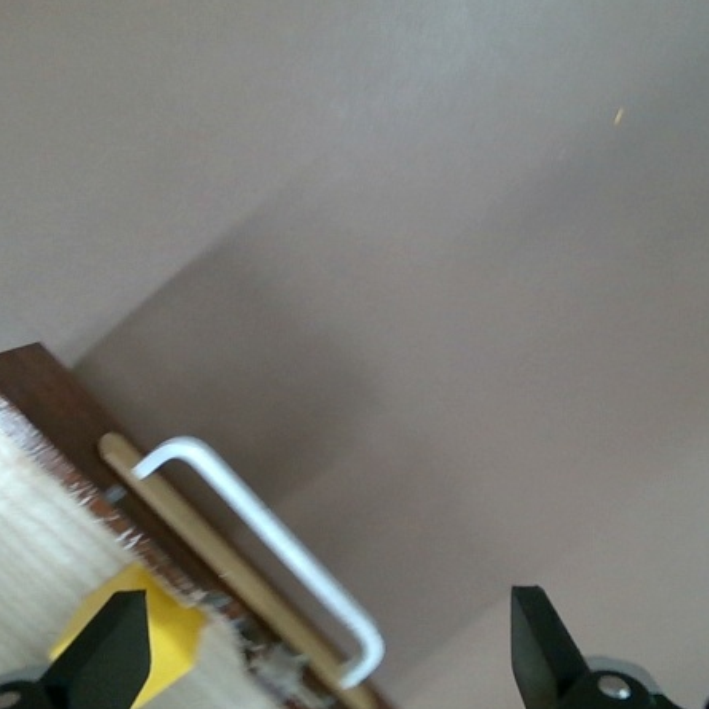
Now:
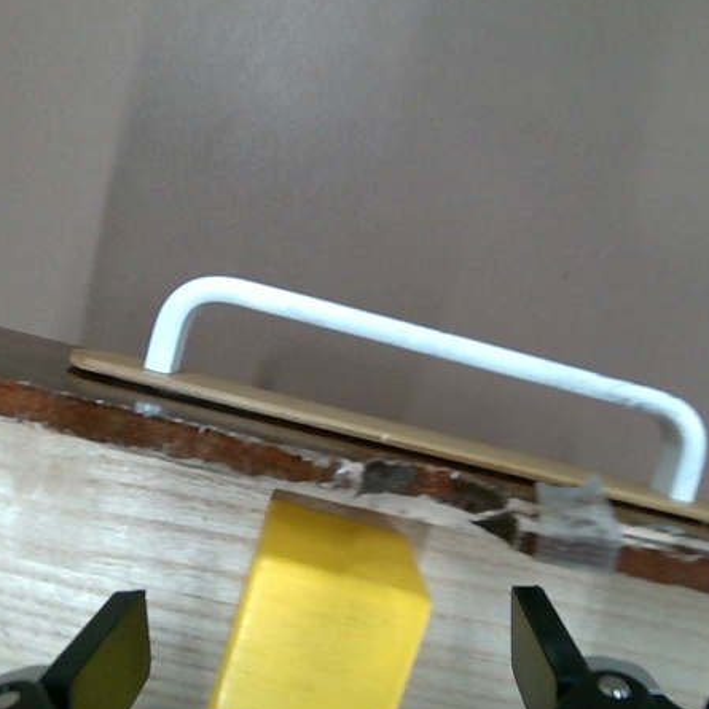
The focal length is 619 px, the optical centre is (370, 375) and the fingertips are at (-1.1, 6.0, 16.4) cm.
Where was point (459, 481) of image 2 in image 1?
[242, 623]
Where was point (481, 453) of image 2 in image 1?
[268, 605]
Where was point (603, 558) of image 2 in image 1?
[278, 697]
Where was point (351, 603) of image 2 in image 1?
[156, 642]
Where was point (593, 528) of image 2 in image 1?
[282, 682]
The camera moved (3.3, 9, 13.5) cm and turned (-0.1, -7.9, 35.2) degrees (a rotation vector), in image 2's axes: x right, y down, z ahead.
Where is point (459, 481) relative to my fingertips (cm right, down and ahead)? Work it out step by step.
Same point in image 1: (242, 623)
Lens distortion: small
Corrected for the turn = (242, 623) rotated by (0.1, 7.9, -35.2) degrees = (488, 624)
Disparity in y = 624 − 481 = 143 px
Pixels from centre = 624 − 375 = 249 px
Depth = (focal length × move down − pixels from centre × move ahead) / disparity = (619 × 9 − 249 × 13.5) / 143 = (5571 − 3361.5) / 143 = 2209.5 / 143 = 15.5 cm
Right of the camera = (x − centre x) × depth / focal length = (459 − 370) × 15.5 / 619 = 2.2 cm
Down from the camera = (y − centre y) × depth / focal length = (481 − 375) × 15.5 / 619 = 2.7 cm
From the fingertips = (right, down, depth) − fingertips = (2.2, 2.7, 15.5) − (-1.1, 6.0, 16.4) = (3.3, -3.3, -0.9) cm
Between the fingers? no
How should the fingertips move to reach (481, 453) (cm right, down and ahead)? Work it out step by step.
Same point in image 1: (268, 605)
Lens distortion: small
Corrected for the turn = (268, 605) rotated by (0.1, 7.9, -35.2) degrees = (500, 596)
Disparity in y = 596 − 453 = 143 px
Pixels from centre = 596 − 375 = 221 px
Depth = (focal length × move down − pixels from centre × move ahead) / disparity = (619 × 9 − 221 × 13.5) / 143 = (5571 − 2983.5) / 143 = 2587.5 / 143 = 18.1 cm
Right of the camera = (x − centre x) × depth / focal length = (481 − 370) × 18.1 / 619 = 3.2 cm
Down from the camera = (y − centre y) × depth / focal length = (453 − 375) × 18.1 / 619 = 2.3 cm
From the fingertips = (right, down, depth) − fingertips = (3.2, 2.3, 18.1) − (-1.1, 6.0, 16.4) = (4.3, -3.7, 1.7) cm
Between the fingers? no
